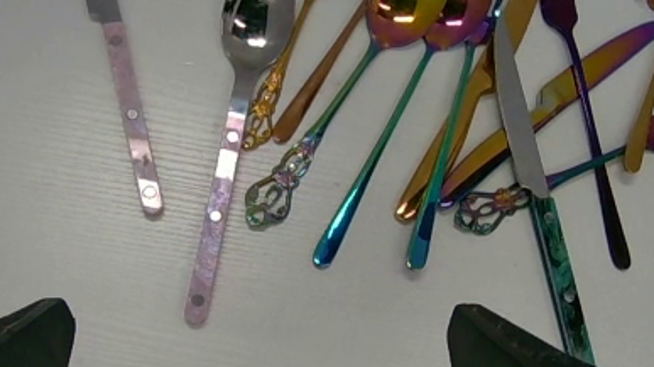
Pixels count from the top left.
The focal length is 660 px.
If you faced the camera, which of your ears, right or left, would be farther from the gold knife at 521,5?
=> right
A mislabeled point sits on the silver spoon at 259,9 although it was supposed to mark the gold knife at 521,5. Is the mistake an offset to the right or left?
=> left
